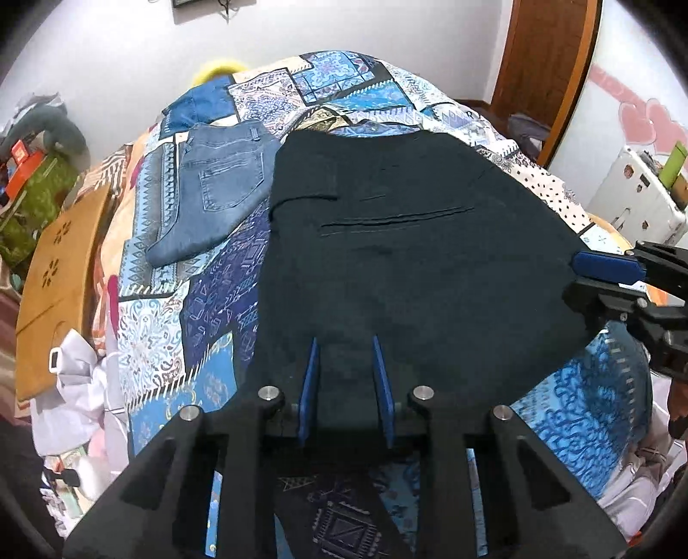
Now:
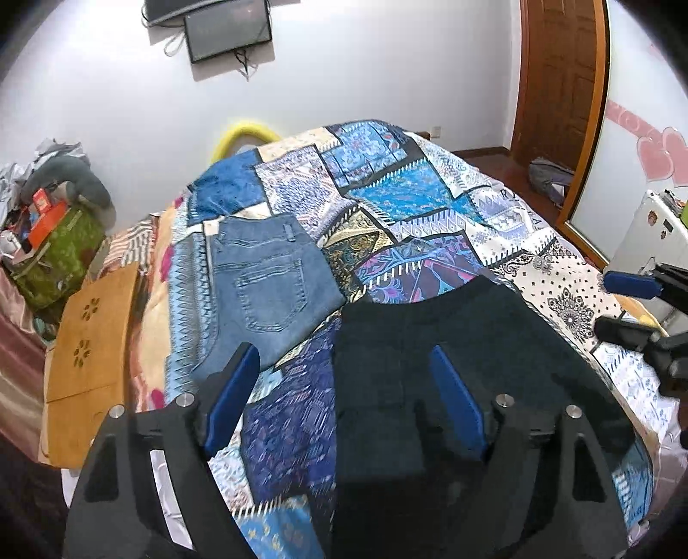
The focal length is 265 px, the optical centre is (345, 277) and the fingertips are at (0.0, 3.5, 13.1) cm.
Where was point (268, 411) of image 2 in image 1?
[212, 267]
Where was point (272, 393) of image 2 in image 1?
[219, 253]
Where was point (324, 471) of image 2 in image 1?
[253, 297]
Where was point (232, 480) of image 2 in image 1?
[169, 349]
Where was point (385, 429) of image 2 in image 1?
[315, 215]
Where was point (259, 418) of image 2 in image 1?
[203, 277]
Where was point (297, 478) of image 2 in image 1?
[226, 316]
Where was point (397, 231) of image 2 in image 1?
[353, 116]
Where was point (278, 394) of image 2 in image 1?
[224, 250]
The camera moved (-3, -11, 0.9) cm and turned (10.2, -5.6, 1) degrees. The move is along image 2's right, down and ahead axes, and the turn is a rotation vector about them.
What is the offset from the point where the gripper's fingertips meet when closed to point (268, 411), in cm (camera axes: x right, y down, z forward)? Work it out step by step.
Match in image 1: (212, 267)
Lens distortion: too large to triangulate
Depth by eye ≈ 25.8 cm
Right of the camera ≈ -8.5 cm
Down from the camera ≈ 14.9 cm
Offset = (right, down, depth) − fingertips = (-8.5, 14.9, 25.8) − (0.0, 3.5, 13.1) = (-8.5, 11.4, 12.7) cm
Between the fingers? no
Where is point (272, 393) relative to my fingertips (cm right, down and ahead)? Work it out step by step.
Match in image 1: (219, 253)
Lens distortion: too large to triangulate
Depth by eye ≈ 28.1 cm
Right of the camera ≈ -8.5 cm
Down from the camera ≈ 13.6 cm
Offset = (right, down, depth) − fingertips = (-8.5, 13.6, 28.1) − (0.0, 3.5, 13.1) = (-8.5, 10.1, 15.0) cm
Between the fingers? no
